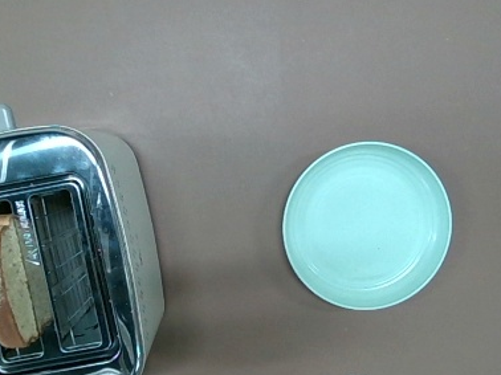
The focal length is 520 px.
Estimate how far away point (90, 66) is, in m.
0.598
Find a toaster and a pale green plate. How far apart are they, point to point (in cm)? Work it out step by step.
Toaster: at (69, 182), depth ~ 42.8 cm
Pale green plate: at (366, 217), depth ~ 61.2 cm
Offset in the image plane ~ 29.9 cm
Depth offset = 61.2 - 42.8 = 18.4 cm
Total distance = sqrt(offset in the image plane**2 + depth offset**2) = sqrt(29.9**2 + 18.4**2) = 35.1 cm
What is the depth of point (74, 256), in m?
0.454
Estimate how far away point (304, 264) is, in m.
0.609
